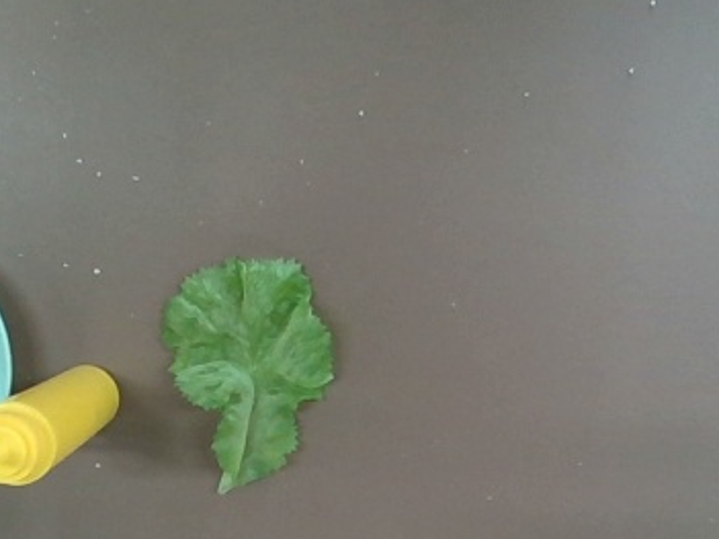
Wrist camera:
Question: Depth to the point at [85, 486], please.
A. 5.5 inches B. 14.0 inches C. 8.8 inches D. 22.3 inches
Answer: D

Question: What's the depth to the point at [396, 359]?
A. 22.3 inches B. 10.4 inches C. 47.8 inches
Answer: A

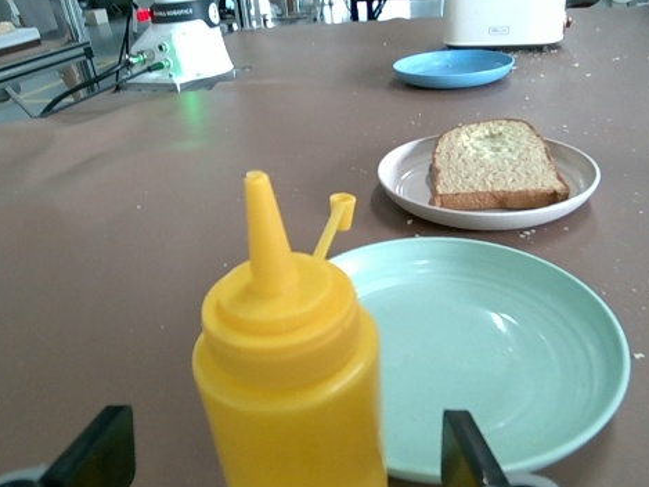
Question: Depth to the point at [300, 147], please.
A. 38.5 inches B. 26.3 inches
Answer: B

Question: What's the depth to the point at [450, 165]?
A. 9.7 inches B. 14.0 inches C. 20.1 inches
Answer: C

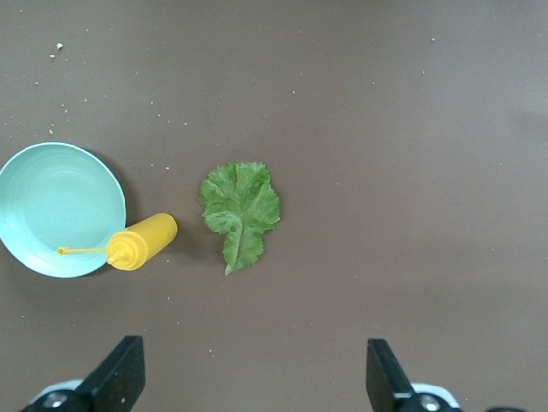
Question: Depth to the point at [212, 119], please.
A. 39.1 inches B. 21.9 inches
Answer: B

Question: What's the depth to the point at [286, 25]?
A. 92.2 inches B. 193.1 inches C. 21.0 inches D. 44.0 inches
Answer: C

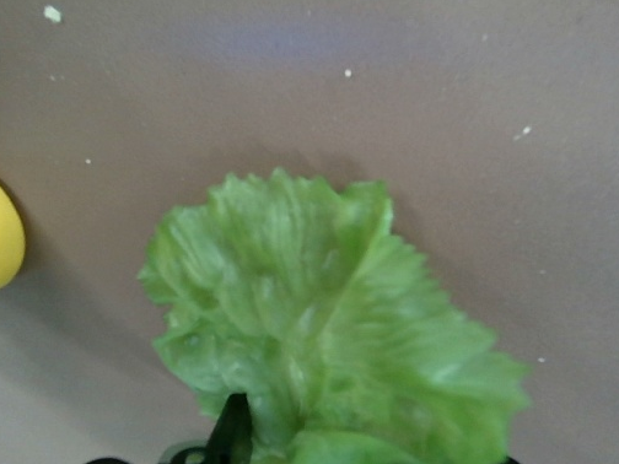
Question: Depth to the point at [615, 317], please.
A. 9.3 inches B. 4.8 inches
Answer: B

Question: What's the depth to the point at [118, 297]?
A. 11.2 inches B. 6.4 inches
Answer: B

